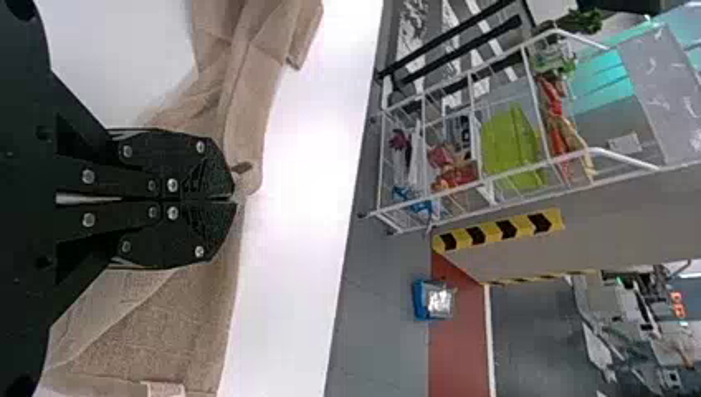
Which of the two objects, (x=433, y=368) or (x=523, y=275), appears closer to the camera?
(x=433, y=368)

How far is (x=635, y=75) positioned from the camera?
5.105ft

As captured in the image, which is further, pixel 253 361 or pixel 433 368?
pixel 433 368

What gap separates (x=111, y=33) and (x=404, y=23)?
3.132 meters

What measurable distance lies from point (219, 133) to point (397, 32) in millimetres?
2891

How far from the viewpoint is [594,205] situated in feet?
6.082

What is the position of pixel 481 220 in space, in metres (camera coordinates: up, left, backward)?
(-0.148, -0.781, -2.222)

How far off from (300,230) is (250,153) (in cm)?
11.4

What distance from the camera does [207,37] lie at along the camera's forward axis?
0.419 m

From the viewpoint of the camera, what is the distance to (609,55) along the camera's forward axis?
1985 mm

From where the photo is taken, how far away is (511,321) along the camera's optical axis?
319.8 centimetres

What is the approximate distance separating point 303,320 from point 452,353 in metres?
2.109

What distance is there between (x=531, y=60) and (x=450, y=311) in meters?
1.412

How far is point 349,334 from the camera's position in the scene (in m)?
1.589

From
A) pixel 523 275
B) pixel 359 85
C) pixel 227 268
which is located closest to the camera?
pixel 227 268

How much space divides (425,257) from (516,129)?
101.9 centimetres

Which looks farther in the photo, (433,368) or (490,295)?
(490,295)

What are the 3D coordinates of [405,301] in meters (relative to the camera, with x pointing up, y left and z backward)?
(-0.582, -0.277, -1.990)

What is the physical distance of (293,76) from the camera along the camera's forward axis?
1.717 ft

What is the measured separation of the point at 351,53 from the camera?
0.668 meters

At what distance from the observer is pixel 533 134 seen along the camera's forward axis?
5.589 ft

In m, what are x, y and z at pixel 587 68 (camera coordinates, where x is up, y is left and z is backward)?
(0.740, -1.336, -2.049)

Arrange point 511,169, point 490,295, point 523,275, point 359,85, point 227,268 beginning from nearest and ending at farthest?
point 227,268 < point 359,85 < point 511,169 < point 523,275 < point 490,295
